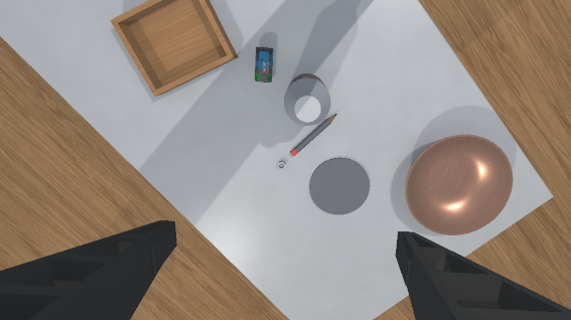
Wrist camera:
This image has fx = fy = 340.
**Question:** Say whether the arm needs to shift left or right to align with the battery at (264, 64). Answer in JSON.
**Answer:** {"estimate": "left"}

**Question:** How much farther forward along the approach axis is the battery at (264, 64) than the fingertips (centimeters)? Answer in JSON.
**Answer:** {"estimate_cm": 41.2}

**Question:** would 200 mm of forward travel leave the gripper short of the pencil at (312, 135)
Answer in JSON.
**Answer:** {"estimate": true}

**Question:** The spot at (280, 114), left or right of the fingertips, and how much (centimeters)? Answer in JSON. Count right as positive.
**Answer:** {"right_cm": -5.7}

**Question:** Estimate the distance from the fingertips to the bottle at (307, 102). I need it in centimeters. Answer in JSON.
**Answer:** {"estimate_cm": 28.5}

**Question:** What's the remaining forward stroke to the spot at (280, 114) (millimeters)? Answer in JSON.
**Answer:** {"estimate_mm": 439}

